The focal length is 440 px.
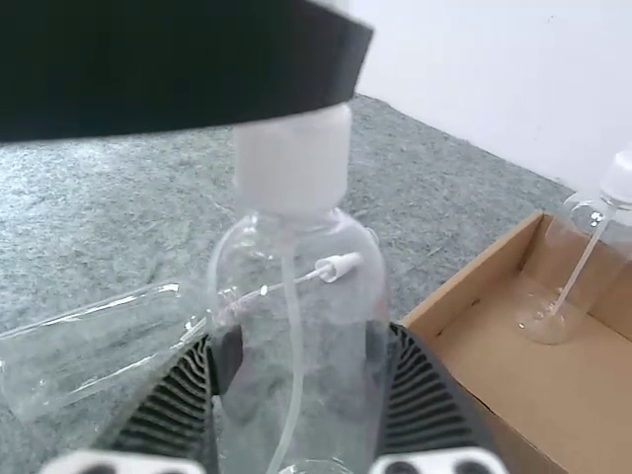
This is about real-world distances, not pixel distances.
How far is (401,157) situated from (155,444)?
1.311 ft

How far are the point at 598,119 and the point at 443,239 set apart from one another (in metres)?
0.175

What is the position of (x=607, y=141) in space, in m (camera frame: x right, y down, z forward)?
(0.245, -0.083, 0.388)

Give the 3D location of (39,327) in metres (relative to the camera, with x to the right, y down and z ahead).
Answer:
(-0.166, 0.052, 0.259)

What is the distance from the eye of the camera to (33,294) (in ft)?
0.907

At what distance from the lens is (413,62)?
47.2 cm

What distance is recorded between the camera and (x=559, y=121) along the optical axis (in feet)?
1.330

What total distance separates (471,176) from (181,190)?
0.268 meters

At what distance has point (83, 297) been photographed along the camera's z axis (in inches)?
10.93

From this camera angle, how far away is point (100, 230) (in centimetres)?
32.4

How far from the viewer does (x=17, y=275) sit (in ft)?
0.938

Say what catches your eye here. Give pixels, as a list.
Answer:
- clear bottle (90, 341)

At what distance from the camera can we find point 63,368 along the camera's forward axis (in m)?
0.241

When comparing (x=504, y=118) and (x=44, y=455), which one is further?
(x=504, y=118)

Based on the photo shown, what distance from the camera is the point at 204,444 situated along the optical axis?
0.279ft

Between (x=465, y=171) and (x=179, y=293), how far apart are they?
0.292m

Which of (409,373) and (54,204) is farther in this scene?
(54,204)

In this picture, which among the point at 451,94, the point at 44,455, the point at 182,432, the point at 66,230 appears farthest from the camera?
the point at 451,94
